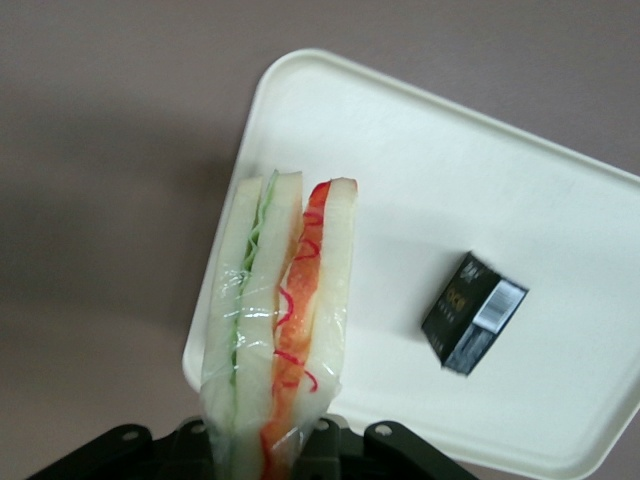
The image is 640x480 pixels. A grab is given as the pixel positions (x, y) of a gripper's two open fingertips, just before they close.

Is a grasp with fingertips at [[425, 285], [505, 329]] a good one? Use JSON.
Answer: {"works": true}

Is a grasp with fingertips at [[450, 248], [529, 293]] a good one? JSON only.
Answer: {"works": true}

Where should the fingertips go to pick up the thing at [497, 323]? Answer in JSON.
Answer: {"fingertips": [[421, 350], [494, 254]]}

